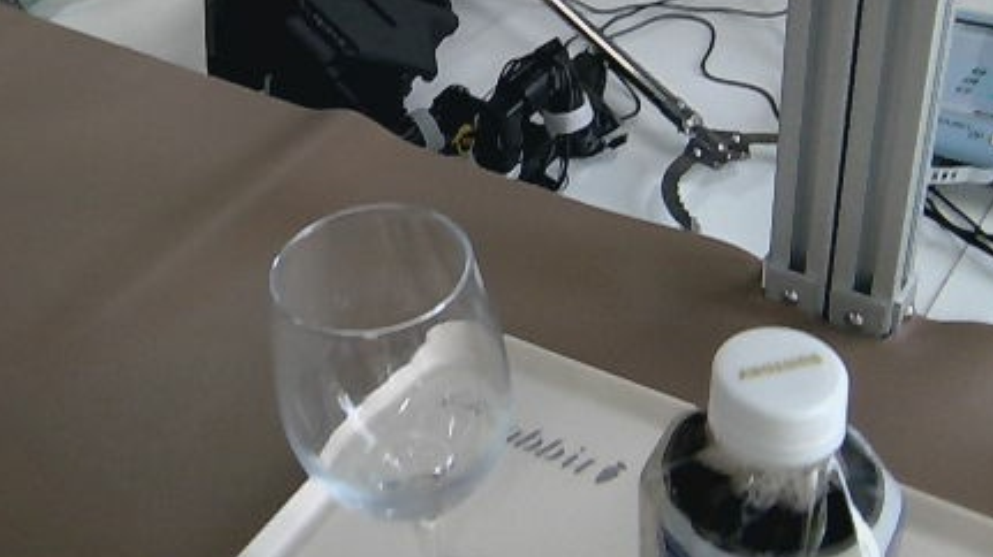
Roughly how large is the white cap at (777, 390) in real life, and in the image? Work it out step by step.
Real size ~ 2.5 cm
Edges: (777, 327), (777, 466)
Size in pixels = 466 - 327 = 139 px
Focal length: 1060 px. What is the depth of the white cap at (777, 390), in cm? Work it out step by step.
Depth = focal length * real size / size in pixels = 1060 * 2.5 / 139 = 19.1 cm
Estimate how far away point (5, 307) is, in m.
0.66
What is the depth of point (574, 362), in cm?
53.0
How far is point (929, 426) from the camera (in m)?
0.48
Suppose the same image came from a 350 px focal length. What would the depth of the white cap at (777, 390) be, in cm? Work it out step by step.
Depth = focal length * real size / size in pixels = 350 * 2.5 / 139 = 6.3 cm
